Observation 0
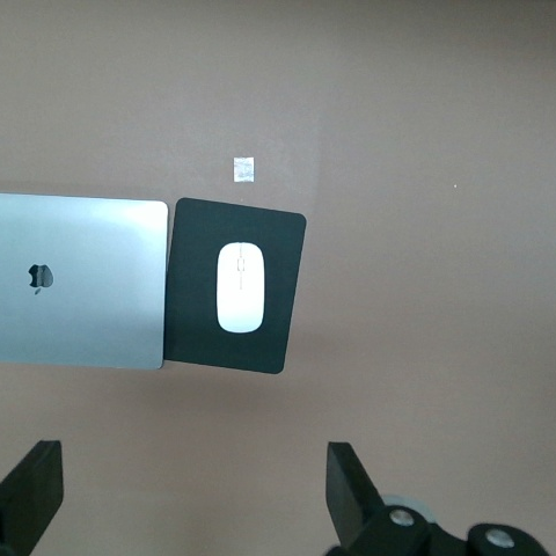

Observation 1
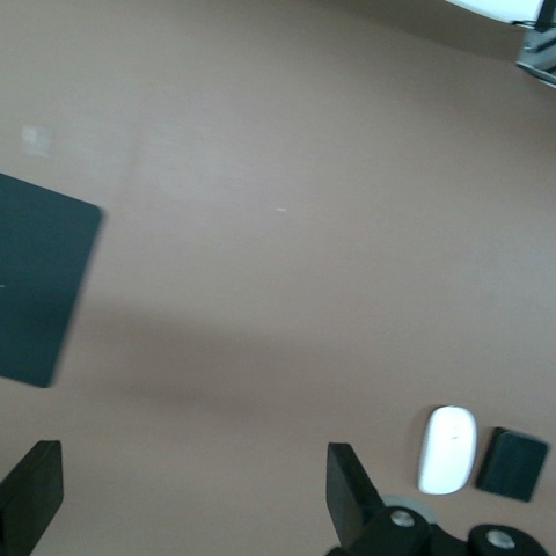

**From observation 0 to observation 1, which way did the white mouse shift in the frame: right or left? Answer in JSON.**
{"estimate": "right"}

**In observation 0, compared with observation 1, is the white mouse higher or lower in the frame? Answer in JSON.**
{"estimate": "higher"}

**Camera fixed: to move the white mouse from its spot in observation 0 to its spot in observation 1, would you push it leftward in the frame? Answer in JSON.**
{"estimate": "no"}

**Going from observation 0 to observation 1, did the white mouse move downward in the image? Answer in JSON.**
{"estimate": "yes"}

